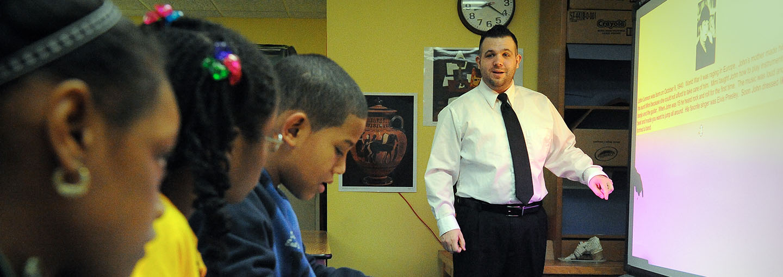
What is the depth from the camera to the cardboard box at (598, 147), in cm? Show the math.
Edges: (576, 145), (629, 145)
Actual size across the view ~ 26.9 cm
Apparent size = 629 - 576 = 53 px
Focal length ~ 600 px
Distance from the camera = focal length * actual size / apparent size = 600 * 26.9 / 53 = 304.5 cm
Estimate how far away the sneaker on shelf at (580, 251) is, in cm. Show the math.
Edges: (558, 258), (604, 258)
Actual size across the view ~ 22.4 cm
Apparent size = 604 - 558 = 46 px
Distance from the camera = focal length * actual size / apparent size = 600 * 22.4 / 46 = 292.2 cm
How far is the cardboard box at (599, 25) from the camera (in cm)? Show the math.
Edges: (566, 25), (632, 27)
Actual size across the view ~ 33.3 cm
Apparent size = sqrt((632 - 566)**2 + (27 - 25)**2) = 66 px
Distance from the camera = focal length * actual size / apparent size = 600 * 33.3 / 66 = 302.7 cm
